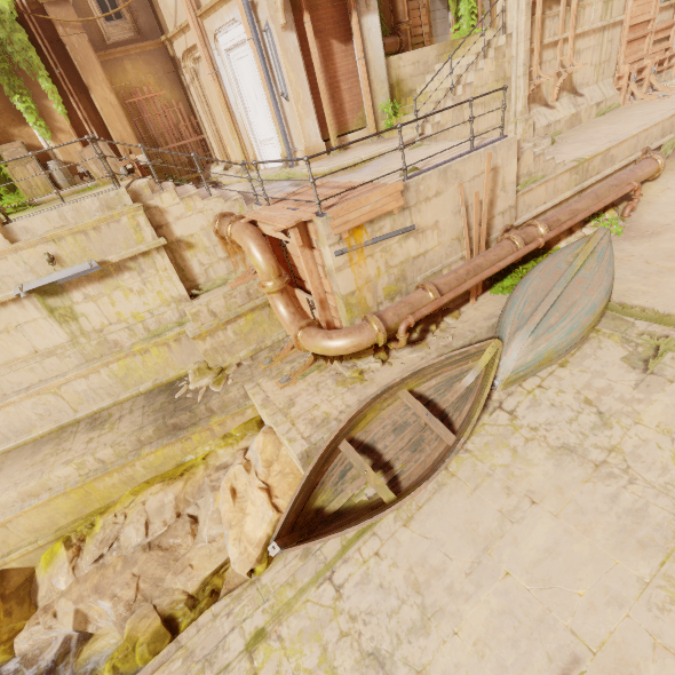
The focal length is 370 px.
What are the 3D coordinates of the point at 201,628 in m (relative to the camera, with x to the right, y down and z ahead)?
(-2.54, 5.46, 6.68)

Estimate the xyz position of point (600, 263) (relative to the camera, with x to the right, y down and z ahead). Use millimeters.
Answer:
(5656, -1574, 7926)

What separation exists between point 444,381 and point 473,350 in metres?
0.88

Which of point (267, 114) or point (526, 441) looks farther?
point (267, 114)

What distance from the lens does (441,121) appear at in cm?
1096

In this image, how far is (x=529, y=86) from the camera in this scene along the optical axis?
41.0 ft

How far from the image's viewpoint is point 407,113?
12218 mm

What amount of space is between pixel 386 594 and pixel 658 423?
5.14 m

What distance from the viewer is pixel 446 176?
7.78m

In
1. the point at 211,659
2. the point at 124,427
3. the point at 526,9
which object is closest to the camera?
the point at 211,659

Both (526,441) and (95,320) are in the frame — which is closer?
(526,441)

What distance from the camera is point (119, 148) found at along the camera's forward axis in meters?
12.3

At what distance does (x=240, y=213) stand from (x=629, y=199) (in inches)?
453

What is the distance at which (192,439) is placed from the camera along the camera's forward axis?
8.68 metres

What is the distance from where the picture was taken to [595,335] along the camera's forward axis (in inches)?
298

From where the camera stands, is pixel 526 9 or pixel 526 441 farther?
pixel 526 9

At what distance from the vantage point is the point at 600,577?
476 cm

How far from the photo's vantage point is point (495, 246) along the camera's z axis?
8736 mm

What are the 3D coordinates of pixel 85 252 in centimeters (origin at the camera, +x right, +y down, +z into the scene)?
(-553, -185, 811)

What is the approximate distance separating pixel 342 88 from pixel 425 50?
3326mm

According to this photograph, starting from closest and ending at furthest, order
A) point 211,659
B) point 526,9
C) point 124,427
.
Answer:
1. point 211,659
2. point 124,427
3. point 526,9

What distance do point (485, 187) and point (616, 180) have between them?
17.4 feet

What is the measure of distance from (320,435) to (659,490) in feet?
17.2
